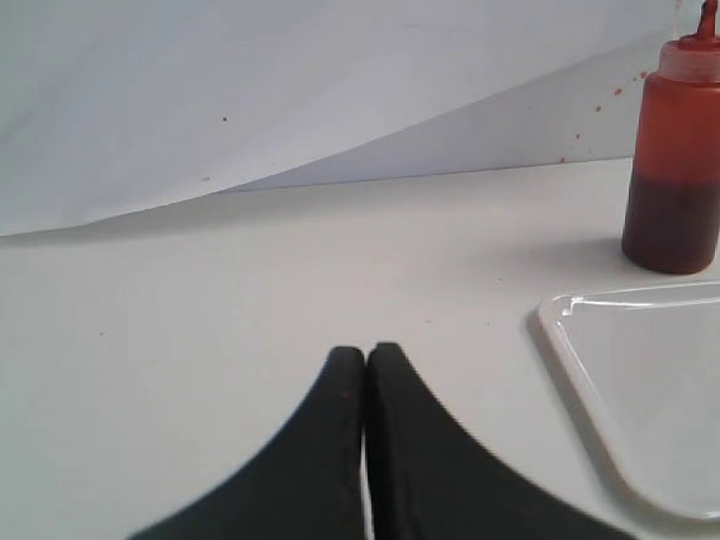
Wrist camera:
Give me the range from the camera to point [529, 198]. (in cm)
The depth is 62.9 cm.
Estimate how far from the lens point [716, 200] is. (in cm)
Roughly 46.3 cm.
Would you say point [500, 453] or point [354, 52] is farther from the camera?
I'd go with point [354, 52].
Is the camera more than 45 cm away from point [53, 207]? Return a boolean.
true
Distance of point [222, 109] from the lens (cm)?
58.4 cm, roughly.
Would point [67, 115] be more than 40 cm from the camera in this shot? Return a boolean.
true
